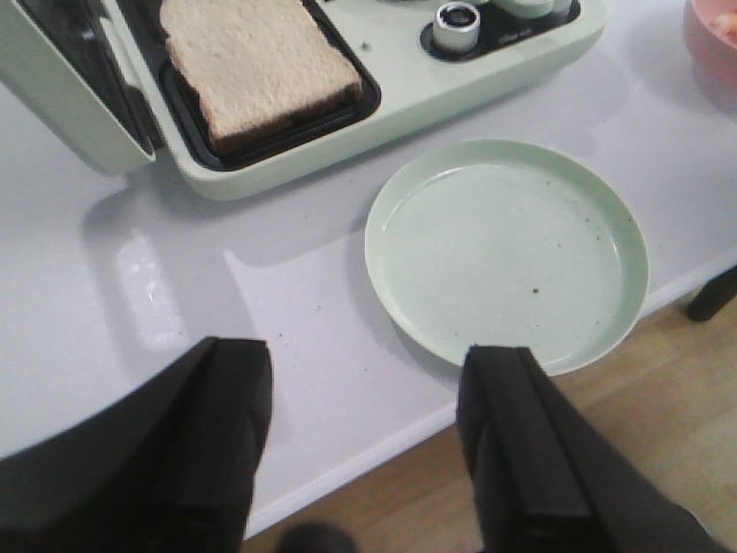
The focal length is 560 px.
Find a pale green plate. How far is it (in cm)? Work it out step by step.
Location: (500, 244)
Endpoints: (365, 241), (648, 269)
Apparent size = sqrt((648 - 365)^2 + (269 - 241)^2) = 284 px
True size: about 18.3 cm
Distance = focal length * true size / apparent size = 560 * 18.3 / 284 = 36.1 cm
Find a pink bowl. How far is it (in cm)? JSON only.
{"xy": [712, 51], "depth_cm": 43.1}
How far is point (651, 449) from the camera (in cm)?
105.5
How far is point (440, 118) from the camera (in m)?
0.421
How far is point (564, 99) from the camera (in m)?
0.466
